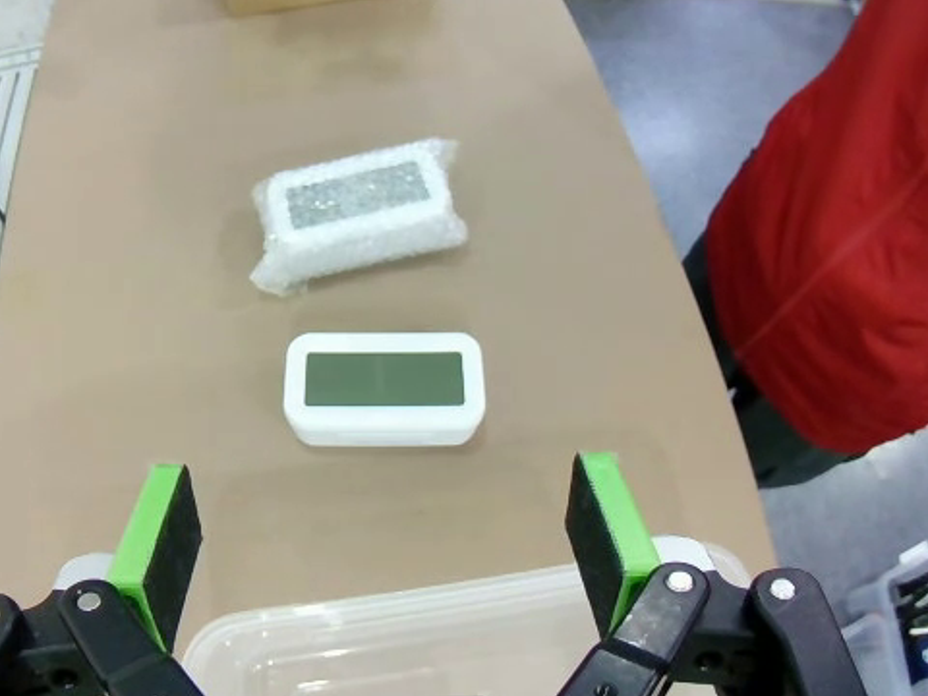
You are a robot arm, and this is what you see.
the bare white clock at column 387, row 385 aperture needed:
78 mm
the bare white clock at column 387, row 385 max extent:
135 mm
measured depth of the bare white clock at column 387, row 385:
473 mm
